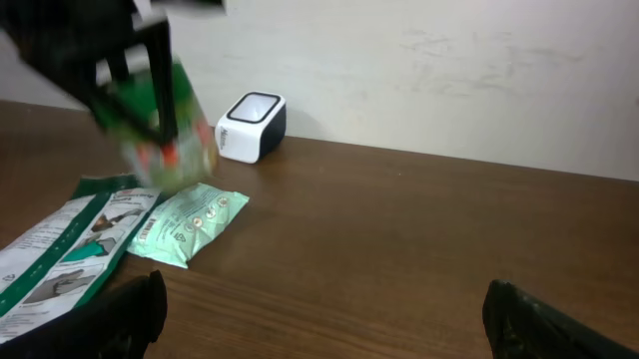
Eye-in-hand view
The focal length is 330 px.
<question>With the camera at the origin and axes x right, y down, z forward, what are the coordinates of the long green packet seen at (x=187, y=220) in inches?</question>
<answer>[-5.3, 1.8, 13.3]</answer>
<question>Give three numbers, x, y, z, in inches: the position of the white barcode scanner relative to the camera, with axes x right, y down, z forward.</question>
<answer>[-4.1, -3.4, 20.8]</answer>
